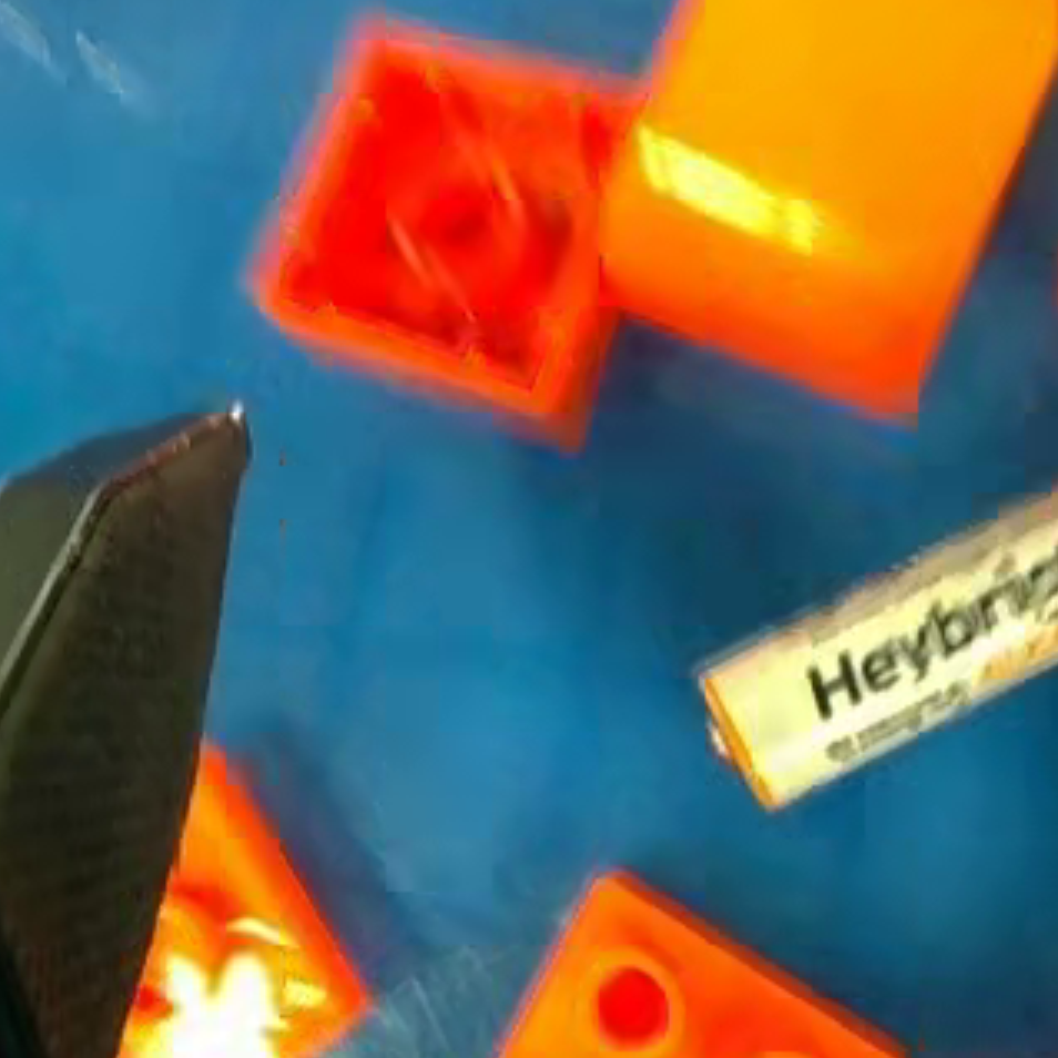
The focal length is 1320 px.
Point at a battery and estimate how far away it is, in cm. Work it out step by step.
Pixel: (1006, 600)
Edge pixels: (895, 573), (965, 709)
Apparent span = √((965 − 895)² + (709 − 573)²) = 153 px
Real span ≈ 1.3 cm
Depth = focal length × real span ÷ apparent span = 1320 × 1.3 ÷ 153 = 11.2 cm
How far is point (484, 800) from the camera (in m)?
0.130
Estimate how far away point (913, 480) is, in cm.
12.8
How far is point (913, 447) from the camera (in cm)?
12.9
